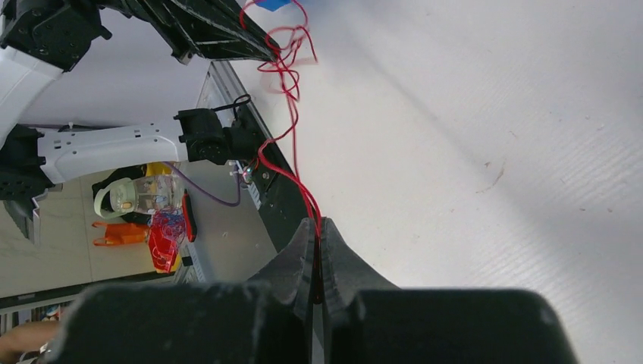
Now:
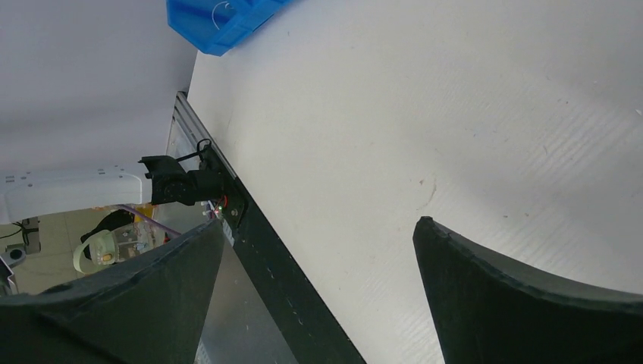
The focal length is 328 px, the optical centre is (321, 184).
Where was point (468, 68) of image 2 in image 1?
[565, 47]
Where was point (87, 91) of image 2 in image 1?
[128, 32]
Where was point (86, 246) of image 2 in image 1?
[108, 192]
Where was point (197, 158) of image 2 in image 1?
[231, 113]
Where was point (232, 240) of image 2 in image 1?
[258, 203]
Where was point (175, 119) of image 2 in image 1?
[210, 75]
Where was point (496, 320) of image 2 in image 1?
on the gripper
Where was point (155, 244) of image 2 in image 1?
[173, 199]
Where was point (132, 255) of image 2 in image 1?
[149, 207]
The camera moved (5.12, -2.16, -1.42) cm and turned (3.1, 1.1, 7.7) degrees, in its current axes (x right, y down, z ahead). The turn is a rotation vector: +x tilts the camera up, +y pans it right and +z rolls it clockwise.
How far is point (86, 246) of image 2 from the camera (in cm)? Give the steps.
Match in image 1: (108, 192)
Lens distortion: small
Corrected for the turn = (108, 192) rotated by (-3.1, -1.1, -7.7) degrees = (102, 239)
Shift in x = 102 - 86 = 16 px
Pixels from centre = 102 - 321 = -219 px
Depth = (focal length · move right - pixels from centre · move ahead) / shift = (328 · 5.12 - (-219) · (-1.42)) / 16 = (1679.36 - 310.98) / 16 = 1368.38 / 16 = 85.5 cm
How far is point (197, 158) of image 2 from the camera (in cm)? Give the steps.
Match in image 1: (231, 113)
Lens distortion: small
Corrected for the turn = (231, 113) rotated by (-3.1, -1.1, -7.7) degrees = (218, 144)
Shift in x = 218 - 197 = 21 px
Pixels from centre = 218 - 321 = -103 px
Depth = (focal length · move right - pixels from centre · move ahead) / shift = (328 · 5.12 - (-103) · (-1.42)) / 21 = (1679.36 - 146.26) / 21 = 1533.1 / 21 = 73.0 cm
